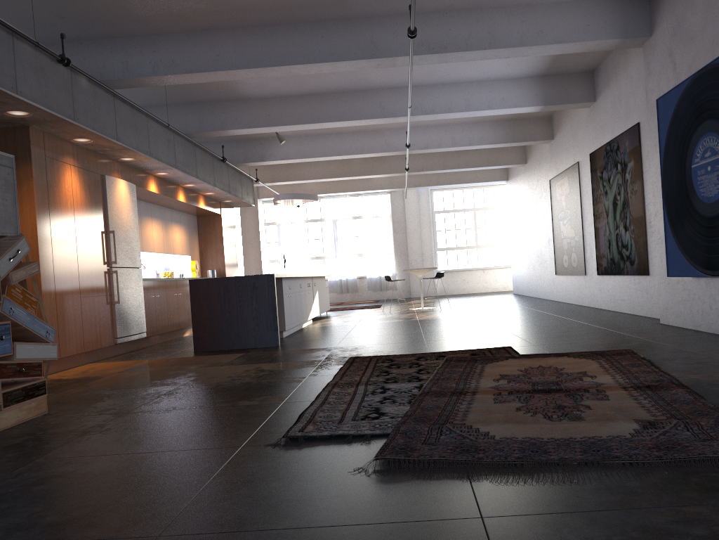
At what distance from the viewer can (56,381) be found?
626cm

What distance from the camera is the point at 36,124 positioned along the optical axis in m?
6.70

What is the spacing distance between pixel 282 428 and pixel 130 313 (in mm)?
5990

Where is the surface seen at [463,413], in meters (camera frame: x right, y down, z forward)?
(0.44, 0.73, 3.51)

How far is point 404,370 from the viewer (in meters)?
5.28

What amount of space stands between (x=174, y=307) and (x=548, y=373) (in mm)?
7693

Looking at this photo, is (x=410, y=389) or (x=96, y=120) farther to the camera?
(x=96, y=120)

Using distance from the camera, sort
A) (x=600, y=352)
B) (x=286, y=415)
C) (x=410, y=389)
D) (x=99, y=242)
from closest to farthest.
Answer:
(x=286, y=415), (x=410, y=389), (x=600, y=352), (x=99, y=242)

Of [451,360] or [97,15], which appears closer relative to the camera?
[451,360]

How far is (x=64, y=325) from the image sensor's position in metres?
7.16

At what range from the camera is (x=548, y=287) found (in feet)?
48.0

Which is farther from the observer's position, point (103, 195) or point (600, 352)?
point (103, 195)

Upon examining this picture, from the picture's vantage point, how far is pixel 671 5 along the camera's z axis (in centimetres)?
688

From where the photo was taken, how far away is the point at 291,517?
7.21 feet

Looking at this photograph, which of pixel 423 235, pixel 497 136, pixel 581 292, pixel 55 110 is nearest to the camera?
pixel 55 110

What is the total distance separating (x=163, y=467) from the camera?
2.93 m

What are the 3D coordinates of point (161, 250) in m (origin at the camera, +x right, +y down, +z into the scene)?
(-4.19, -0.61, 11.59)

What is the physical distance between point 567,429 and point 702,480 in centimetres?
77

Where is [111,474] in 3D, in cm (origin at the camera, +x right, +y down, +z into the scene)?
(-127, 88, 288)

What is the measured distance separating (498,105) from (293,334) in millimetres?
5084

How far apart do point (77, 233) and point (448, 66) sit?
579cm

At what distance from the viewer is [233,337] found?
8.23 meters

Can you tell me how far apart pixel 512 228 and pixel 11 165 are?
15.1m
